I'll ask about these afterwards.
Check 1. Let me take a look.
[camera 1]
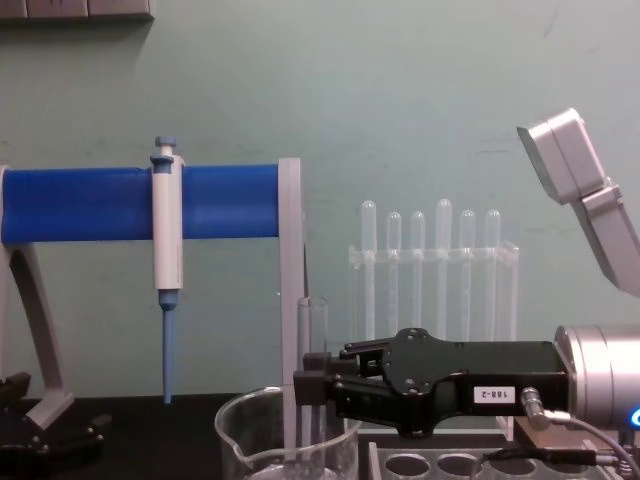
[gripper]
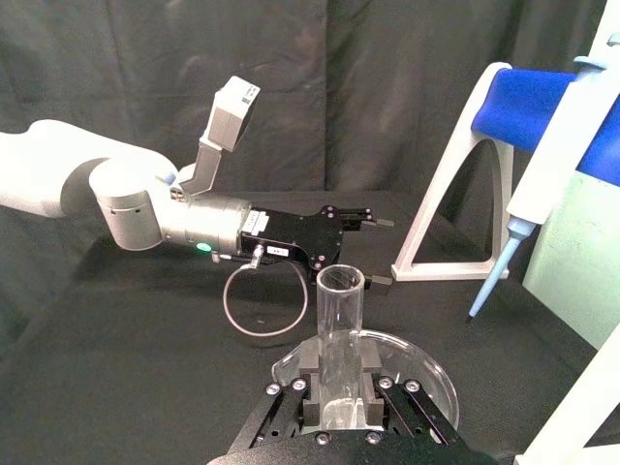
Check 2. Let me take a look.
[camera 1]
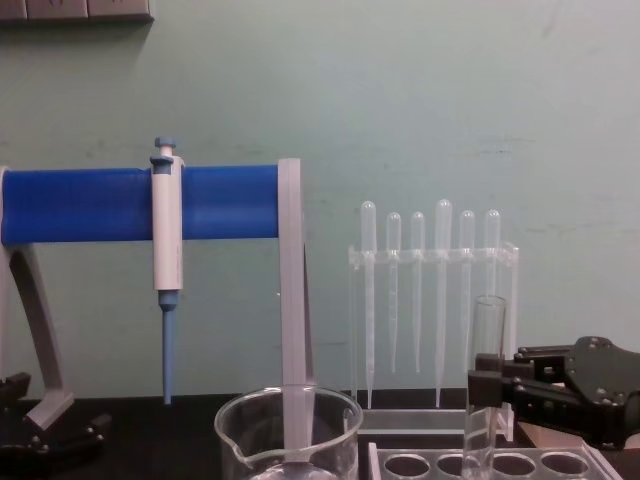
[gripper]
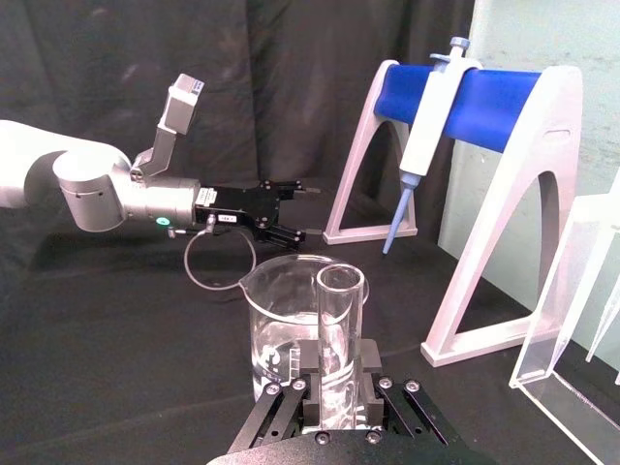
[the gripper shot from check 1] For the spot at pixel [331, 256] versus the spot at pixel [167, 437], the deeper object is the spot at pixel [331, 256].
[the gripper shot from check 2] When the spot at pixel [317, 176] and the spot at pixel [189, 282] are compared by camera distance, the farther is the spot at pixel [317, 176].
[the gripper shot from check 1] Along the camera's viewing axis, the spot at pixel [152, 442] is 11.6 inches out.
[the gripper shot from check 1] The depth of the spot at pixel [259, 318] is 17.1 inches.
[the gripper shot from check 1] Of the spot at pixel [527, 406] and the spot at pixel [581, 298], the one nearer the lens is the spot at pixel [527, 406].
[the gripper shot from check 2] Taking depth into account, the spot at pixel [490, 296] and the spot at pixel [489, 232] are 8.3 inches apart.
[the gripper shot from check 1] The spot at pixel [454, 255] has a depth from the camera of 23.5 inches.
